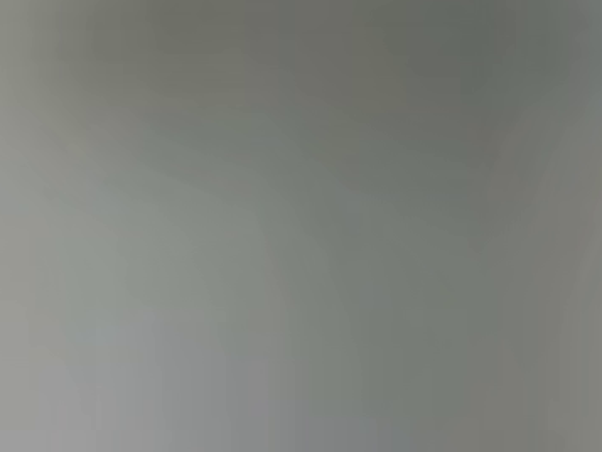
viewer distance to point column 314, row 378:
10.7 inches.
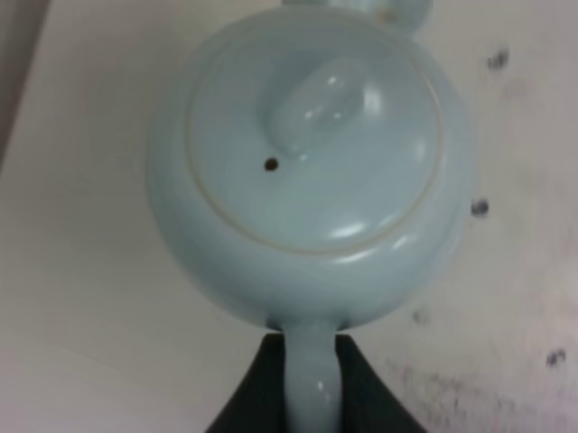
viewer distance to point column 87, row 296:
13.0 inches.
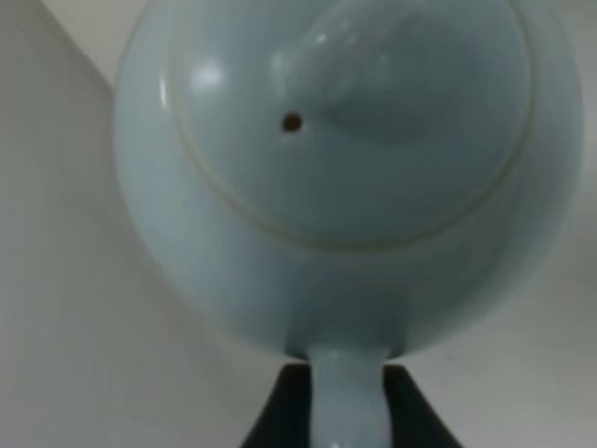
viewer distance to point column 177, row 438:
13.8 inches.
